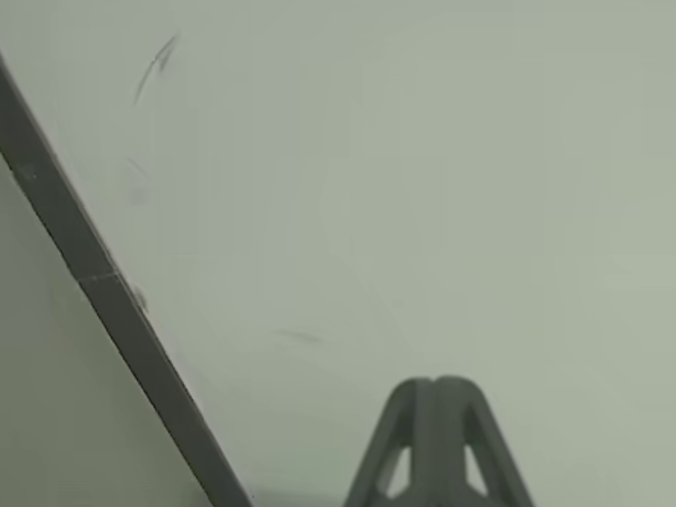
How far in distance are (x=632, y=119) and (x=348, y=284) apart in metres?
0.261

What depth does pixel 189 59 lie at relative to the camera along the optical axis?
561mm

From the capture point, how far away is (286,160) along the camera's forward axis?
580 millimetres

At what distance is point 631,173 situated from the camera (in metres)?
0.511

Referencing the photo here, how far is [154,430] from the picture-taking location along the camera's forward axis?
29.22 inches

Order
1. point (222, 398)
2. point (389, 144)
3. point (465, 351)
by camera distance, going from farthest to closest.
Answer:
point (222, 398), point (465, 351), point (389, 144)

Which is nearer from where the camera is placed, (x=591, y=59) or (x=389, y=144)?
(x=591, y=59)

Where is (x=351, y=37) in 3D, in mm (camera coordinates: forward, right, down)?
(520, 10, -147)

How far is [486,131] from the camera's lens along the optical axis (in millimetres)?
525

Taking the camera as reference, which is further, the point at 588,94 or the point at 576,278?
the point at 576,278

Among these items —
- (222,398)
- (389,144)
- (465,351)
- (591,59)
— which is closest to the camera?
(591,59)

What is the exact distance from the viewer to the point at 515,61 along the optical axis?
496 mm

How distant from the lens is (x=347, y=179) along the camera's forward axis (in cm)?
57.5

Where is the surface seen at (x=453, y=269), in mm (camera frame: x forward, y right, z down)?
(589, 92, 14)

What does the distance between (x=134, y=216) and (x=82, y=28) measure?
0.152 metres

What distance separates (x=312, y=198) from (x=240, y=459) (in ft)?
1.038

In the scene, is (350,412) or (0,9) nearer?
(0,9)

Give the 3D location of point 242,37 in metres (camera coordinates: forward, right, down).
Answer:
(0.542, -0.065, -0.150)

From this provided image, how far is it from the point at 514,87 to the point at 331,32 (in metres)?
0.130

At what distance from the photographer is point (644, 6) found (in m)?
0.456

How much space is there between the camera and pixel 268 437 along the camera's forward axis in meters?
0.738

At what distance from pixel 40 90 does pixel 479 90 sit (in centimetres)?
33.5

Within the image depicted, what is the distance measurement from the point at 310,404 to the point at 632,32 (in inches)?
16.91
